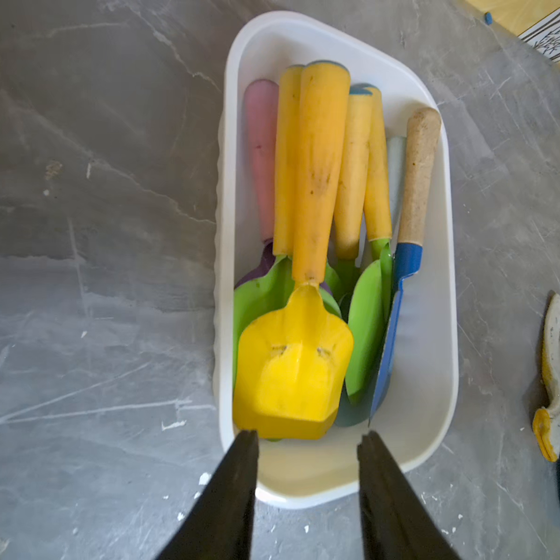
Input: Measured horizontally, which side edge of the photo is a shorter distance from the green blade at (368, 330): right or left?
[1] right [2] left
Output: [1]
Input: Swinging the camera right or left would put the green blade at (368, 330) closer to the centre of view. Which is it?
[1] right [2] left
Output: [1]
